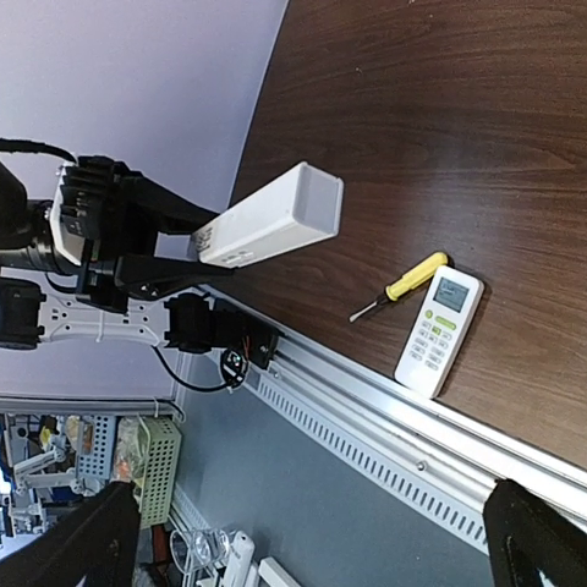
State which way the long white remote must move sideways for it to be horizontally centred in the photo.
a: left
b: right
a
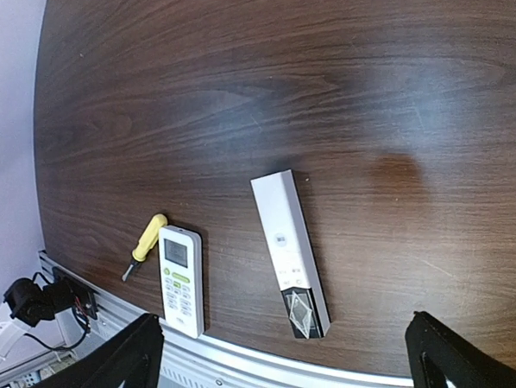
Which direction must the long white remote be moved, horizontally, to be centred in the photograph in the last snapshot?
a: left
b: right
b
